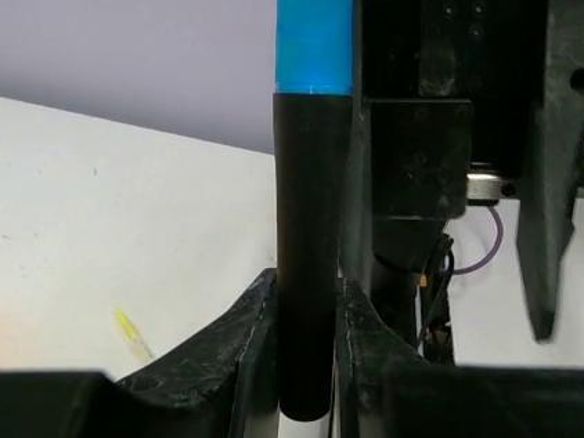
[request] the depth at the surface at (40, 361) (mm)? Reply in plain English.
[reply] Looking through the camera, the surface at (40, 361) is about 509 mm away.
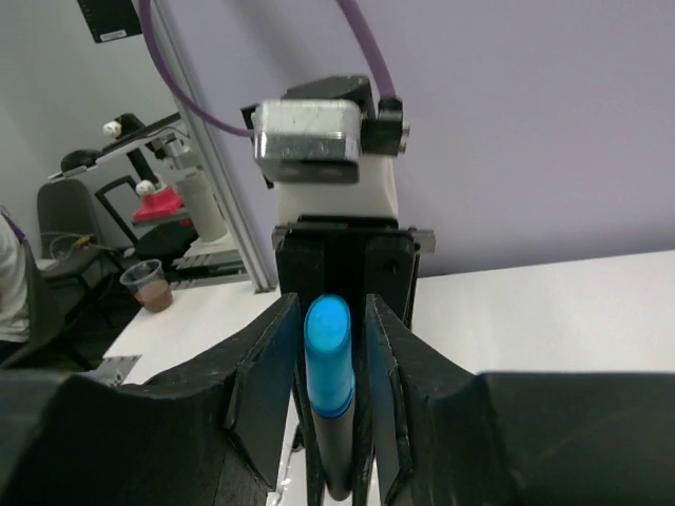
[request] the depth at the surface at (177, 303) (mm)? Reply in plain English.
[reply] Looking through the camera, the surface at (177, 303) is about 937 mm away.
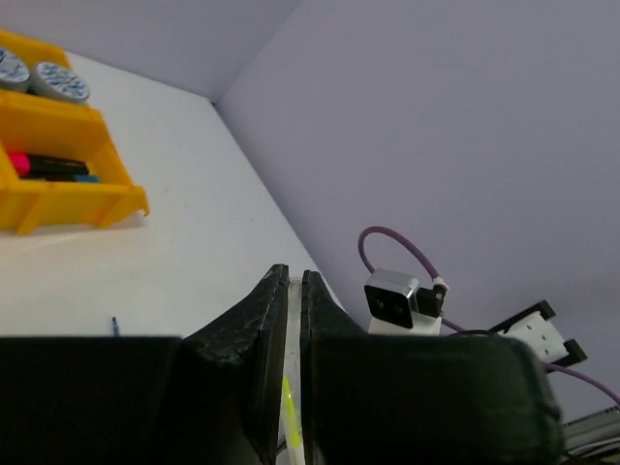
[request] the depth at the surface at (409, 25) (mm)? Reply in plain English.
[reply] Looking through the camera, the surface at (409, 25) is about 728 mm away.
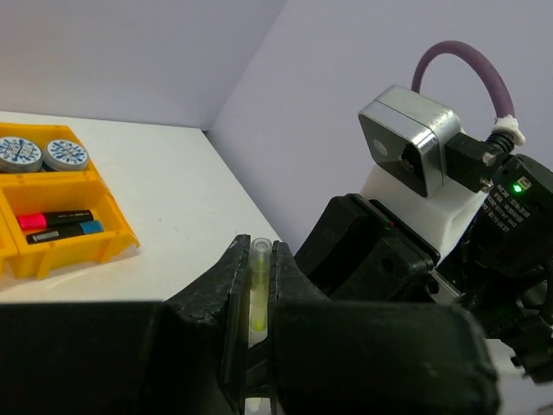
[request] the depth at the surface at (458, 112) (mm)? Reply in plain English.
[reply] Looking through the camera, the surface at (458, 112) is about 618 mm away.
